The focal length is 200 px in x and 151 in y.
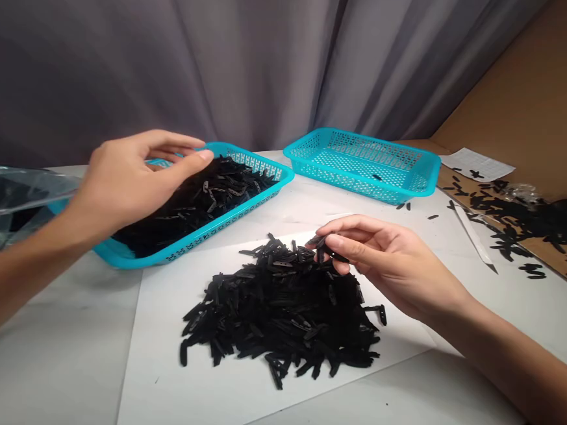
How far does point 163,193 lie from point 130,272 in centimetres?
18.1

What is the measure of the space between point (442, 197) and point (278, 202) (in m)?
0.328

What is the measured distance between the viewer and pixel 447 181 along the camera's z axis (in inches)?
16.58

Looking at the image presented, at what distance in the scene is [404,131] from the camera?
21.34 inches

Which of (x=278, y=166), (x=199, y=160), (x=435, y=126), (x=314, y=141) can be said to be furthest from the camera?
(x=435, y=126)

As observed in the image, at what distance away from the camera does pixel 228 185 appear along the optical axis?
312 millimetres

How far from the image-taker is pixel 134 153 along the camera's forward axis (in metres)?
0.163

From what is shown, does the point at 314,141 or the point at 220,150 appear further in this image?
the point at 314,141

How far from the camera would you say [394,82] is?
38.8 cm

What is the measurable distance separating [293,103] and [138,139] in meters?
0.324

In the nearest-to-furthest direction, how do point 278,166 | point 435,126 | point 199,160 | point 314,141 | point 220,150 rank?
point 199,160
point 278,166
point 220,150
point 314,141
point 435,126

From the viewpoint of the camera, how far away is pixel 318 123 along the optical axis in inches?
17.65

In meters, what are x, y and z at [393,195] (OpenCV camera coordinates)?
(0.202, -0.041, 0.361)

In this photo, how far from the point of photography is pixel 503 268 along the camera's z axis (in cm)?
28.2

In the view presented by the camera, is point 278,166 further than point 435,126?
No

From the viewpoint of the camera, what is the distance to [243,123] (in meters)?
0.460

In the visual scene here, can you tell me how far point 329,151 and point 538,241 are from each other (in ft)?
1.450

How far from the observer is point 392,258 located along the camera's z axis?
15.0 centimetres

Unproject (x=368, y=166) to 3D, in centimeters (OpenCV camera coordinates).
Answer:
(19.9, -14.3, 45.7)

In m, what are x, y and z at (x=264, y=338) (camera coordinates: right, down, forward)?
(-0.017, 0.160, 0.200)

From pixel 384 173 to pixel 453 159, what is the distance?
224 millimetres

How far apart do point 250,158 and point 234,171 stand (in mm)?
50

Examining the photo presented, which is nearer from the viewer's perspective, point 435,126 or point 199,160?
point 199,160
